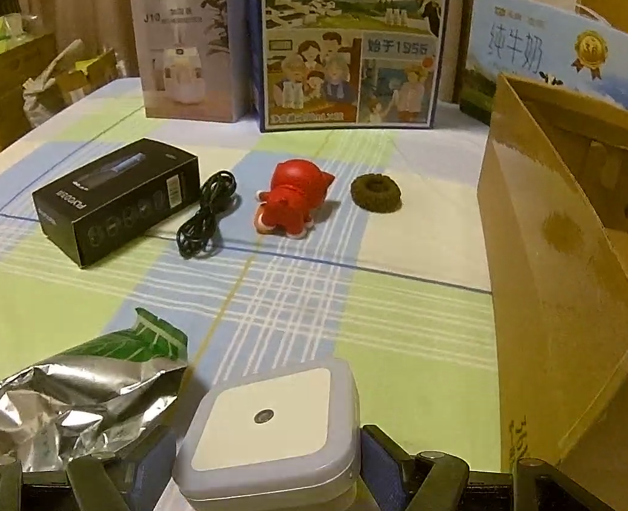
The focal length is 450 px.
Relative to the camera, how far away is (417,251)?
1.139 ft

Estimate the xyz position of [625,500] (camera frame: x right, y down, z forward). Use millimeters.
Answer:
(138, 95, 139)

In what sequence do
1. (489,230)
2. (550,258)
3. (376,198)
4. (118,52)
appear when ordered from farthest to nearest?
(118,52) → (376,198) → (489,230) → (550,258)

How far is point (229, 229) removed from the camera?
1.175ft

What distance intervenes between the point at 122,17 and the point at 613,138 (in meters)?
1.675

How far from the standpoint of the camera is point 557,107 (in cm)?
35.5

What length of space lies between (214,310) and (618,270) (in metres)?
0.231

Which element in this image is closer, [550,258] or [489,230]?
[550,258]

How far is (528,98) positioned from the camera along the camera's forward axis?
1.179ft

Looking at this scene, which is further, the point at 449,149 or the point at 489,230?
the point at 449,149

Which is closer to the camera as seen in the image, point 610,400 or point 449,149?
point 610,400

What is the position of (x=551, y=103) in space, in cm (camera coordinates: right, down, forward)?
(21.5, -14.3, 35.5)

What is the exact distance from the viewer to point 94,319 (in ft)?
0.888

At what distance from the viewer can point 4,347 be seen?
24.3cm

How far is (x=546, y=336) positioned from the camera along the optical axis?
181mm

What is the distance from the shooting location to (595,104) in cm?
34.0

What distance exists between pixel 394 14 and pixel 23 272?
18.01 inches

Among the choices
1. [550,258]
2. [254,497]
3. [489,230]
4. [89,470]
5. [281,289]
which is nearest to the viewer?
[89,470]

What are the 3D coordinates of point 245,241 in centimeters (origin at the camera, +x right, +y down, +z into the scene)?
(-5.2, -1.1, 34.7)

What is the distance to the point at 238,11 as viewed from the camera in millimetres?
474

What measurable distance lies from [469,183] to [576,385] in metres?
0.338

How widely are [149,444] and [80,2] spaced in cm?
188.6

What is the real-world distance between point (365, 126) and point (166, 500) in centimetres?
47.4
